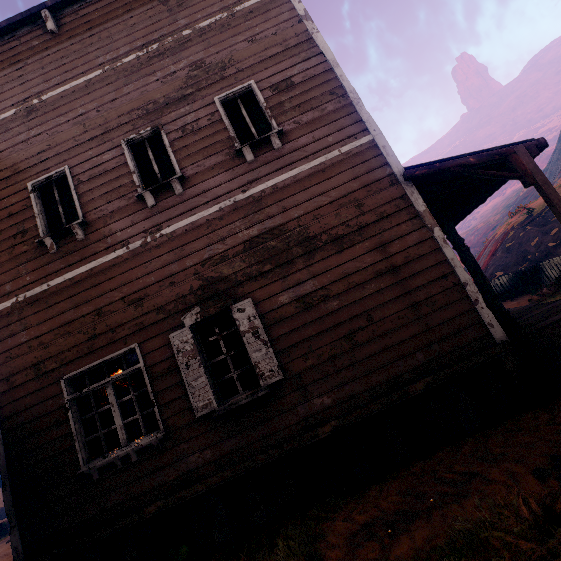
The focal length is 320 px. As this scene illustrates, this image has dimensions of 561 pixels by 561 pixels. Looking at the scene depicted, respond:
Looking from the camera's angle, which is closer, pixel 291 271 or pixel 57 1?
pixel 291 271

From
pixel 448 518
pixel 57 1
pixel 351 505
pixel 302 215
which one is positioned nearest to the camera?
pixel 448 518

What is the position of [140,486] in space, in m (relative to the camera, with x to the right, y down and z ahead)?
(-2.12, 3.12, 5.05)

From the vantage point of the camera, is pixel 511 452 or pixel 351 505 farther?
pixel 351 505

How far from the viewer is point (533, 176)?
500 cm

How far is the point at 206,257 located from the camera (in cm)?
560

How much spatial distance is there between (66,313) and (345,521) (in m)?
5.42

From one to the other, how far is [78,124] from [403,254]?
6841 millimetres

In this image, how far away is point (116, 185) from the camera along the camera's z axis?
6.09m

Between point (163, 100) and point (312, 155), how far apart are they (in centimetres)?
328

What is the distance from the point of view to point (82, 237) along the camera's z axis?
594cm

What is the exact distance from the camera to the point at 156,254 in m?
5.72

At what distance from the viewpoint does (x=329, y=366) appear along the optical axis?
5017mm

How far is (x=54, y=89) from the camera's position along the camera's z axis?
672cm

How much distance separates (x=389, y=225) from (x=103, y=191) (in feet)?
17.4

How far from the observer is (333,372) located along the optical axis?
16.4 ft

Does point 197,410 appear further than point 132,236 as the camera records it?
No

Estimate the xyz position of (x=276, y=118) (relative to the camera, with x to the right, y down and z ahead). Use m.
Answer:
(-0.07, -3.08, 5.95)

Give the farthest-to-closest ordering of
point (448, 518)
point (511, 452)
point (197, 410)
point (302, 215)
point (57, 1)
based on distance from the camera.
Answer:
point (57, 1) > point (302, 215) > point (197, 410) > point (511, 452) > point (448, 518)

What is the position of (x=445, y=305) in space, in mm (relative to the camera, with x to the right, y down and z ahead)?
(2582, 384, 4958)

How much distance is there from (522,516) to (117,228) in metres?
6.57

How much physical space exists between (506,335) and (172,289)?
221 inches

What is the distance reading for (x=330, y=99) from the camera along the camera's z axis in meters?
5.87
